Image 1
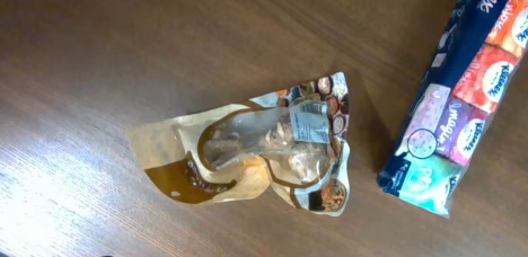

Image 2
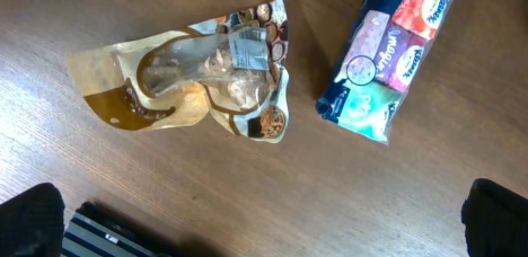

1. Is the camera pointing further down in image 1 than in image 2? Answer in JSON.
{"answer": "no"}
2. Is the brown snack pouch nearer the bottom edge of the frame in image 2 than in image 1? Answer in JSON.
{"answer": "no"}
